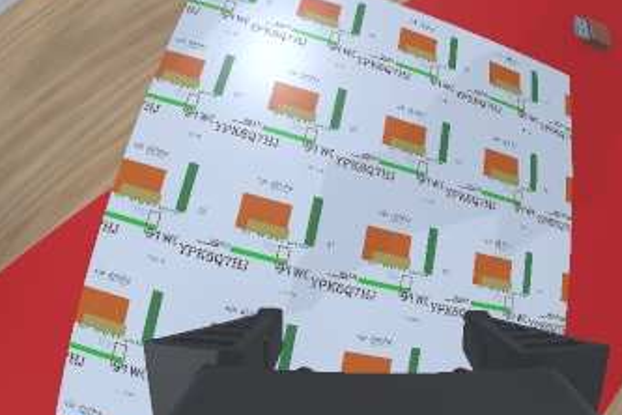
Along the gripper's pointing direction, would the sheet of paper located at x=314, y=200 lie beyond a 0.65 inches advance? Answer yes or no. Yes.
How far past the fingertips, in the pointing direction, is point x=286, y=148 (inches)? 1.6 inches.
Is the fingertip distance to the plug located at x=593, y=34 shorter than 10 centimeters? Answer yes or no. No.
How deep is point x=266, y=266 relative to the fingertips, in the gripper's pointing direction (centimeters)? 2.1 centimeters.
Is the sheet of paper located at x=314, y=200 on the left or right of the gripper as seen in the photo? Left.
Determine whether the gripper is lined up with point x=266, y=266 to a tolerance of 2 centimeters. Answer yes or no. No.
